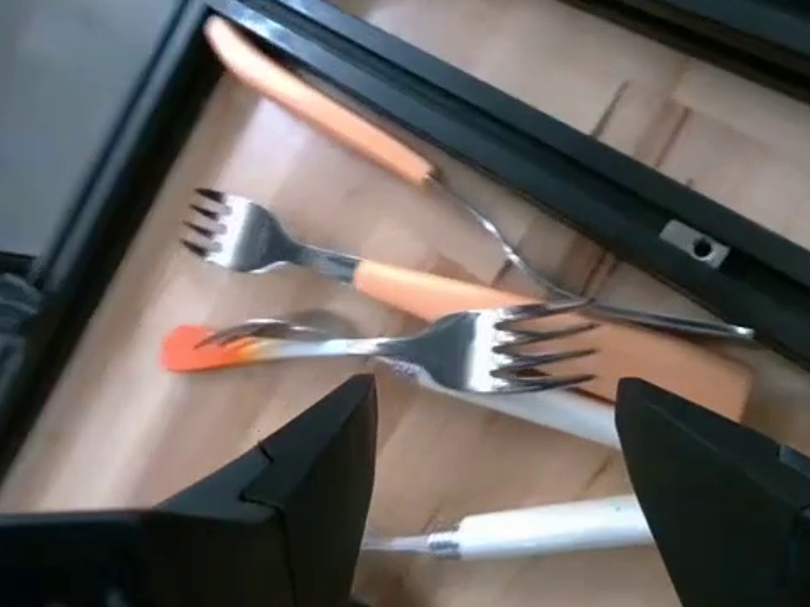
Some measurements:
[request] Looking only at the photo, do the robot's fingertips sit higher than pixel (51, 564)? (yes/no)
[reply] Yes.
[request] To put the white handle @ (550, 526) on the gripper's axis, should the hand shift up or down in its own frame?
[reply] Go down.
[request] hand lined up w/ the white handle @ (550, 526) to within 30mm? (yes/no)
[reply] no
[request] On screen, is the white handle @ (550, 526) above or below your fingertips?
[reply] In the shot, the white handle @ (550, 526) is below the fingertips.
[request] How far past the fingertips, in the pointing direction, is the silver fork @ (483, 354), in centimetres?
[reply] Still 3.5cm.
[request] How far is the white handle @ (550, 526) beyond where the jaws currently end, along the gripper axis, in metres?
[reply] 0.015m forward.
